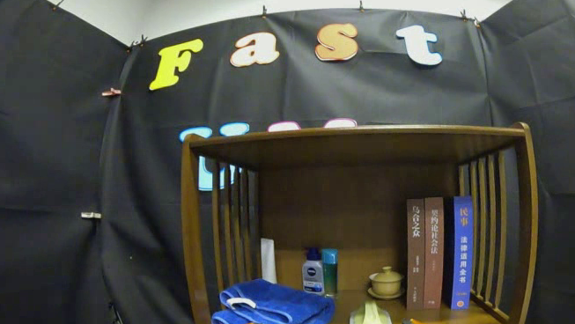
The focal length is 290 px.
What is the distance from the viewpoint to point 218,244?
0.515 m

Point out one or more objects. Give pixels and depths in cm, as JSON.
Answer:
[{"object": "folded blue towel", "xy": [276, 313], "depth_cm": 41.5}, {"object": "lidded ceramic pot", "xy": [386, 283], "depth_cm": 55.9}, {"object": "white container", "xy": [269, 261], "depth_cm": 65.1}]

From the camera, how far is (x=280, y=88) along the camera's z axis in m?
1.189

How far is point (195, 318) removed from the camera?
39.3 cm

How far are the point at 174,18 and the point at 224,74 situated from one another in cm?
74.1

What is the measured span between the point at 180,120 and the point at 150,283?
85.7 centimetres

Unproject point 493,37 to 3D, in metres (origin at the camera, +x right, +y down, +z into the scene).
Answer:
(0.919, -0.757, 1.000)

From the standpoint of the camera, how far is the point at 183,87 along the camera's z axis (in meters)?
1.289

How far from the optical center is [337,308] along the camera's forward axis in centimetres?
53.0

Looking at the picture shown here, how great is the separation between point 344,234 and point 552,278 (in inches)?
30.26

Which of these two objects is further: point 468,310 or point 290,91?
point 290,91

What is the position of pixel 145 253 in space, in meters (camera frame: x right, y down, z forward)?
(-0.658, 0.429, 1.130)

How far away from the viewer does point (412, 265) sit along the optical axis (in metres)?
0.496

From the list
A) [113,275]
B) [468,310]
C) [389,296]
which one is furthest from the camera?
[113,275]

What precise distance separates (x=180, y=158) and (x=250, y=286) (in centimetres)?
84.8

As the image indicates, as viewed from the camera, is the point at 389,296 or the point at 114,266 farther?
the point at 114,266

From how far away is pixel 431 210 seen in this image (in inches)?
20.07

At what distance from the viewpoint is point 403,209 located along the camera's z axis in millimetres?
676
